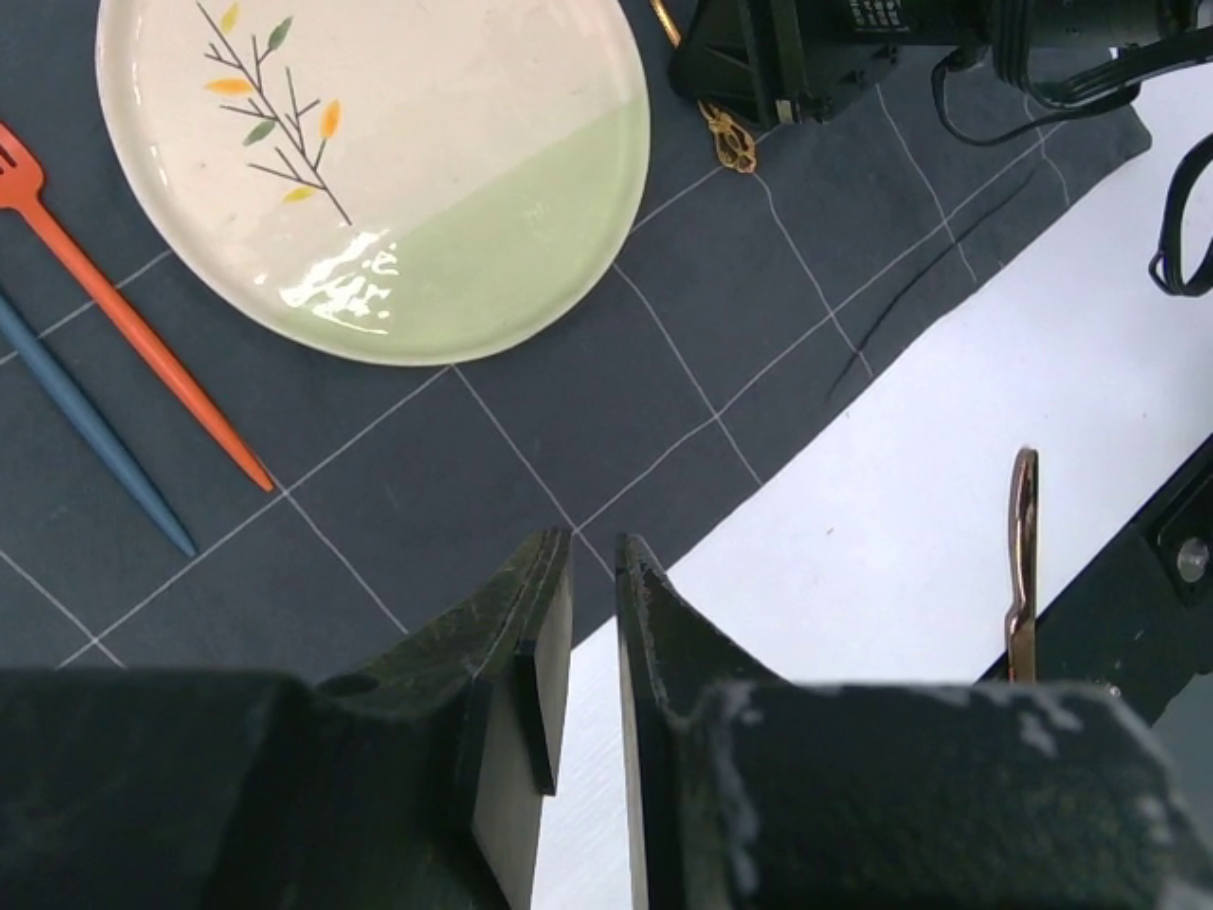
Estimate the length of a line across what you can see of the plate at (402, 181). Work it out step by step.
Real span ≈ 20.1 cm
Edges: (131, 182), (643, 182)
Apparent span = 643 - 131 = 512 px
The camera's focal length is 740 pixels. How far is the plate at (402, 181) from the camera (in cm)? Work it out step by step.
Depth = focal length × real span / apparent span = 740 × 20.1 / 512 = 29.1 cm
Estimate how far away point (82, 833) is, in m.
0.030
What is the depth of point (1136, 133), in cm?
44.8
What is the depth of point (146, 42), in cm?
26.7
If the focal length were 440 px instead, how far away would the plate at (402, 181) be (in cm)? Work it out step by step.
Depth = focal length × real span / apparent span = 440 × 20.1 / 512 = 17.3 cm
